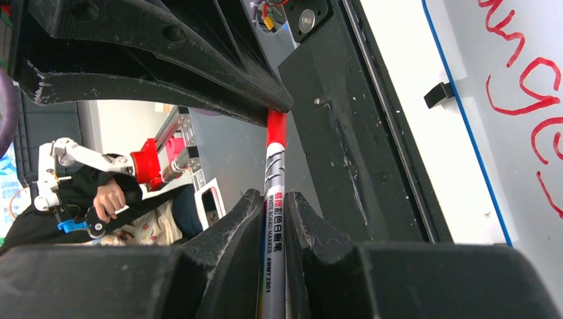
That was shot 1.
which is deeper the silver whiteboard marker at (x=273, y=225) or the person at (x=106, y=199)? person
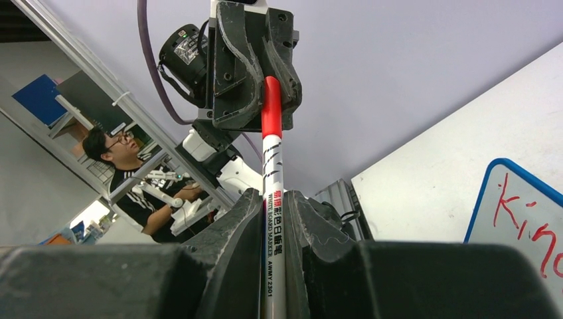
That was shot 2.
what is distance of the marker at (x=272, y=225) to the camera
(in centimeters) 12.0
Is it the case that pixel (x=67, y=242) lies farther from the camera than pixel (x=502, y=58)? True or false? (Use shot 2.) true
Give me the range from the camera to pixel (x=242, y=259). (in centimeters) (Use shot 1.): 6.6
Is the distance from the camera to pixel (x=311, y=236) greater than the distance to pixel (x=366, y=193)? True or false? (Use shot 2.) false
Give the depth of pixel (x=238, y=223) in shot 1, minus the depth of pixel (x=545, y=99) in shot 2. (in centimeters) -43.8
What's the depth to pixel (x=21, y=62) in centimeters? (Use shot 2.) 261.3
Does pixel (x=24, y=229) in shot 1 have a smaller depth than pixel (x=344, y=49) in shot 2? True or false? false
